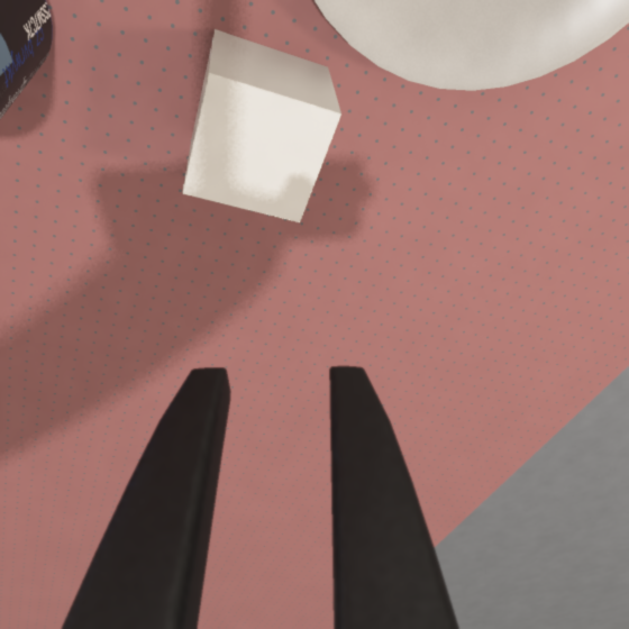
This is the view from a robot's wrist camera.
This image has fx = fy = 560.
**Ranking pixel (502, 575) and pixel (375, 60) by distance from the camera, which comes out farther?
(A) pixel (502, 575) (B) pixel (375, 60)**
A

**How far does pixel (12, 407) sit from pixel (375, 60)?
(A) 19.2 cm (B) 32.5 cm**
B

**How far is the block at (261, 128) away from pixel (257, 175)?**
2.0 cm

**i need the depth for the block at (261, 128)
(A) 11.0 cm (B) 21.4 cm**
B

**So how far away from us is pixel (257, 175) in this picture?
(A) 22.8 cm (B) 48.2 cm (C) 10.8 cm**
A

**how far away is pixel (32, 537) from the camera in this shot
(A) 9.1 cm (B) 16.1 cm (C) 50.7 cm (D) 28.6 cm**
C

